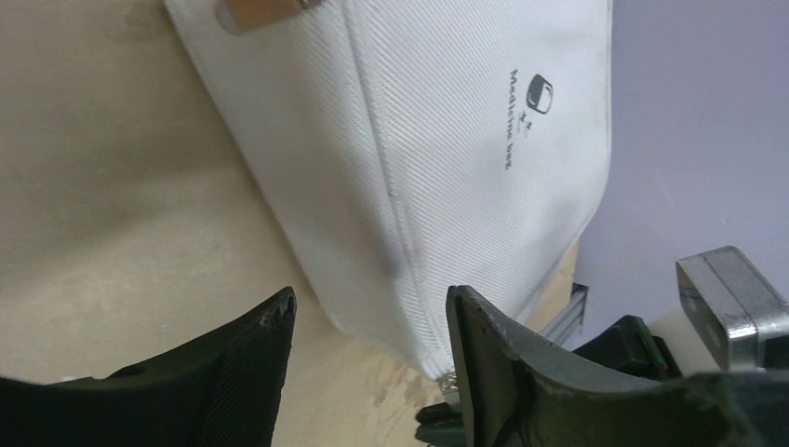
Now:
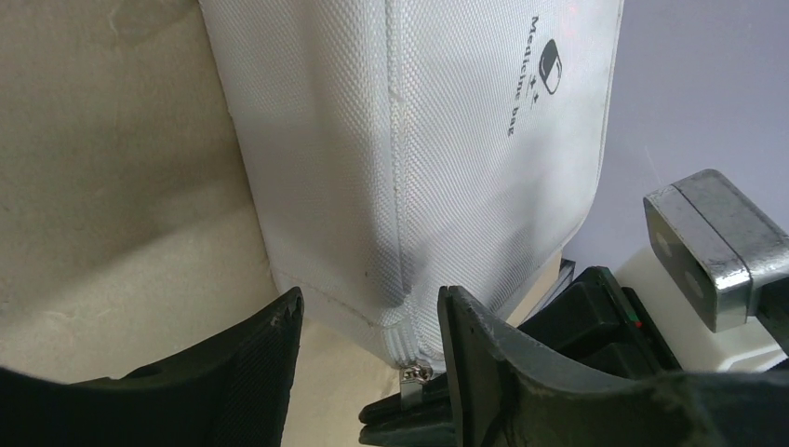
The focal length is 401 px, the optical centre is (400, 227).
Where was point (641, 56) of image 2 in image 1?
[651, 78]
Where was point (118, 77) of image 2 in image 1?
[125, 68]
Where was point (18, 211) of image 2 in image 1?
[27, 181]
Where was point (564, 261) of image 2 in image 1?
[577, 285]
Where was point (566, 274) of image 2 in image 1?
[578, 299]
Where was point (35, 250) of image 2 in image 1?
[40, 218]
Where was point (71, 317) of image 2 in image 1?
[68, 283]
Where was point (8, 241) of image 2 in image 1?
[17, 207]
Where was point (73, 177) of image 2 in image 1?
[78, 154]
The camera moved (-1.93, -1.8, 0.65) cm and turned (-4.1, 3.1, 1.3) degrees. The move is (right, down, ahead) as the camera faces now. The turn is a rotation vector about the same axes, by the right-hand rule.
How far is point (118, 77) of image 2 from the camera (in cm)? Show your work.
In image 1: (125, 68)
Lens distortion: small
Corrected for the turn = (125, 68) rotated by (4.1, -3.1, -1.3) degrees = (78, 33)
Disparity in y = 33 - 77 = -44 px
Pixels from centre = 33 - 227 = -194 px
Depth = (focal length × move down - pixels from centre × move ahead) / disparity = (401 × (-1.8) - (-194) × 0.65) / (-44) = (-721.8 - (-126.1)) / (-44) = -595.7 / (-44) = 13.5 cm
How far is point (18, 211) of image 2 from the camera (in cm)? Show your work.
In image 1: (27, 181)
Lens distortion: small
Corrected for the turn = (27, 181) rotated by (4.1, -3.1, -1.3) degrees = (-21, 158)
Disparity in y = 158 - 211 = -53 px
Pixels from centre = 158 - 227 = -69 px
Depth = (focal length × move down - pixels from centre × move ahead) / disparity = (401 × (-1.8) - (-69) × 0.65) / (-53) = (-721.8 - (-44.85)) / (-53) = -676.95 / (-53) = 12.8 cm
